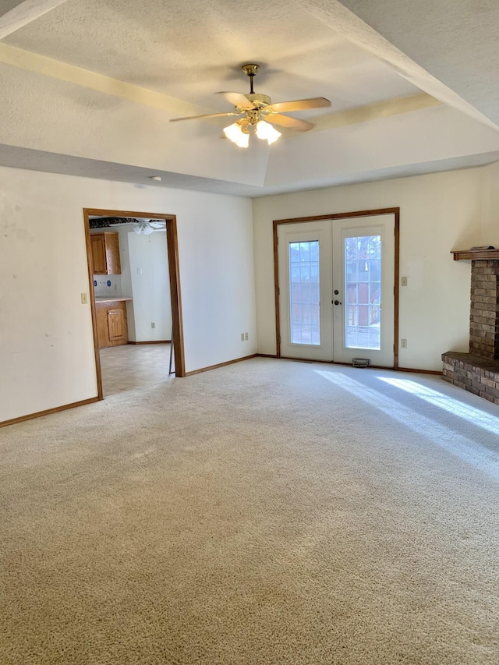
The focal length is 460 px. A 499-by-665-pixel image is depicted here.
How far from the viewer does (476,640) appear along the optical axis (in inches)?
67.2

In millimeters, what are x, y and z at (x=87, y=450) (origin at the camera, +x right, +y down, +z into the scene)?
(-1300, 946, 3680)

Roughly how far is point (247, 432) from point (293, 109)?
2581mm

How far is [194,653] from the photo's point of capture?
1.70m

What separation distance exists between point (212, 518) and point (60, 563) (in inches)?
31.8

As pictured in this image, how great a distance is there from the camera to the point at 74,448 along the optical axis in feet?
12.2

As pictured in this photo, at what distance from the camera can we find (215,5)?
2.62 meters

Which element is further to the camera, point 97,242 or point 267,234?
point 97,242

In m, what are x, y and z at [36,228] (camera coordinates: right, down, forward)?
(-2.06, -1.00, 4.42)

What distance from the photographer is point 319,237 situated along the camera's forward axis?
6305 millimetres

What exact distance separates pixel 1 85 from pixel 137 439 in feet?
9.15

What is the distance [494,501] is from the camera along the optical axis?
105 inches

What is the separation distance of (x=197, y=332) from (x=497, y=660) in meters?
5.00

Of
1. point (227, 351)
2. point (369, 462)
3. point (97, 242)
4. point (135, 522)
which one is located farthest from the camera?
point (97, 242)

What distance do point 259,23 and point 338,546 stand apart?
3074 mm

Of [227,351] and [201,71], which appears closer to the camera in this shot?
[201,71]

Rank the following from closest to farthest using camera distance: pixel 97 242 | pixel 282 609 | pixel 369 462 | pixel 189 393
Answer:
pixel 282 609
pixel 369 462
pixel 189 393
pixel 97 242

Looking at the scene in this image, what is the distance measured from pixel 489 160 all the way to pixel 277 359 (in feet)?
12.3

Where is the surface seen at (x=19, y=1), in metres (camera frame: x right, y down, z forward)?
(-0.79, -1.13, 1.56)

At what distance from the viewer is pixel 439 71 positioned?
2.29m

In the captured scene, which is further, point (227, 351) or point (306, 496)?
point (227, 351)

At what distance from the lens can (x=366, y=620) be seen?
182 centimetres

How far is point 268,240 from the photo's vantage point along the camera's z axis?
22.5 ft
